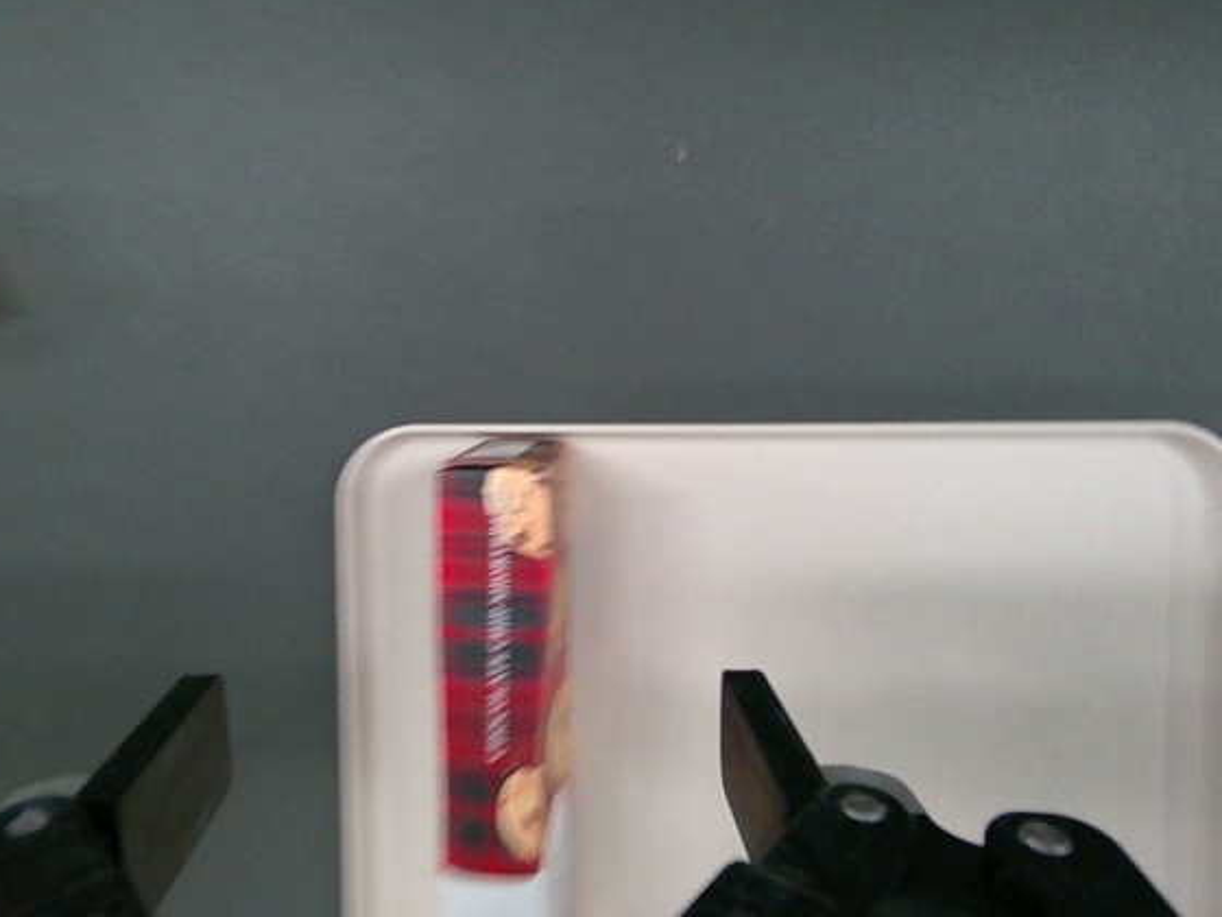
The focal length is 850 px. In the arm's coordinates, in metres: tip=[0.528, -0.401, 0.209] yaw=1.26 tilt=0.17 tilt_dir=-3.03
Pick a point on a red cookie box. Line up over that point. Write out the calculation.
Red cookie box: pixel (496, 660)
Where the gripper would land: (515, 562)
Offset right in the picture ~ -0.006 m
Offset up in the picture ~ -0.033 m
Picture right, in the arm's axes = (cos(yaw), sin(yaw)) = (cos(1.26), sin(1.26)) = (0.306, 0.952)
Picture up, in the arm's axes = (-sin(yaw), cos(yaw)) = (-0.952, 0.306)
Move = offset right * picture right + offset up * picture up = -0.006 * (0.306, 0.952) + (-0.033) * (-0.952, 0.306) = (0.030, -0.016) m
Goal = tip + move = (0.528, -0.401) + (0.030, -0.016) = (0.558, -0.417) m
Distance to move = sqrt(0.030**2 + (-0.016)**2) = 0.034 m
Already lined up (within 0.02 m)? 0.034 >= 0.02, so no
